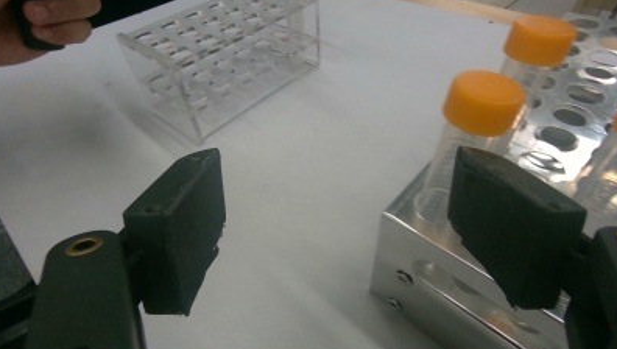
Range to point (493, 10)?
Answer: Along the camera's viewing axis, point (493, 10) is 18.5 in out.
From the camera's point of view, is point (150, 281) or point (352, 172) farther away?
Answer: Looking at point (352, 172) and point (150, 281), the one further back is point (352, 172).
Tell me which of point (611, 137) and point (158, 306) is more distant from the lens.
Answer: Between point (611, 137) and point (158, 306), the object deeper in the scene is point (611, 137).
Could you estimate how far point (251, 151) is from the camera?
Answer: The estimated depth of point (251, 151) from the camera is 10.7 in.
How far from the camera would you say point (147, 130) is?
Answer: The depth at point (147, 130) is 11.8 in.
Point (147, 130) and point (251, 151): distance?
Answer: As the crow flies, point (147, 130) to point (251, 151) is 4.1 in.
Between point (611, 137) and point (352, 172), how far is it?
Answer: As the crow flies, point (352, 172) to point (611, 137) is 6.3 in.
